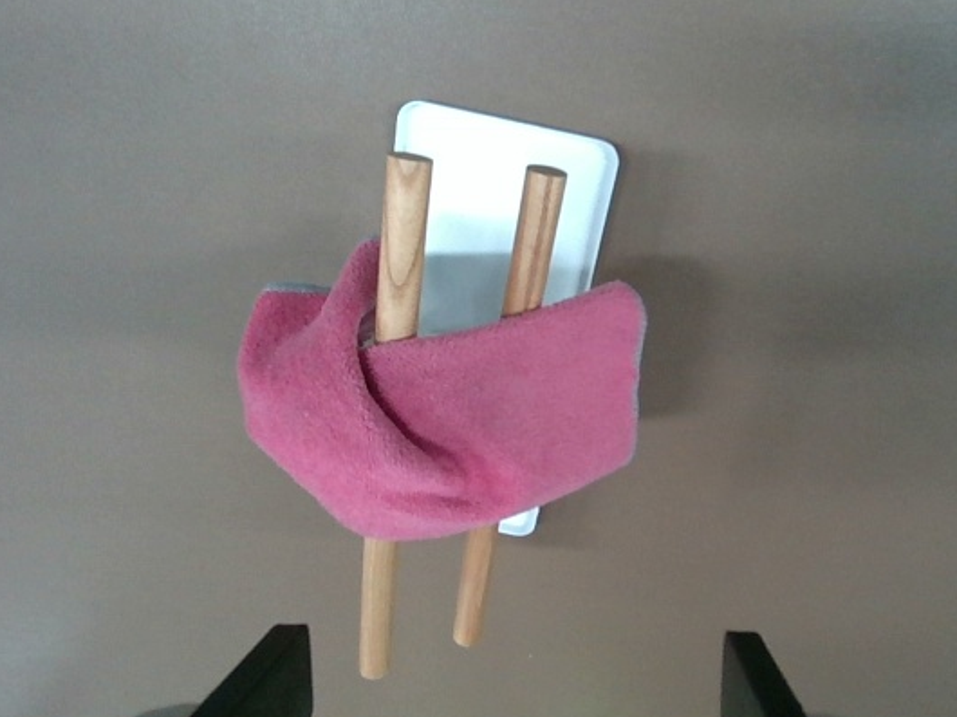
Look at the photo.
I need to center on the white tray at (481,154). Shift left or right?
Left

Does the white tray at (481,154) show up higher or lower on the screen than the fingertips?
Higher

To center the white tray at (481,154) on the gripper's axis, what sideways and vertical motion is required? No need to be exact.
0.03 m to the left, 0.17 m up

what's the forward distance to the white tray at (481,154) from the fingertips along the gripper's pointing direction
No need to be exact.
0.19 m

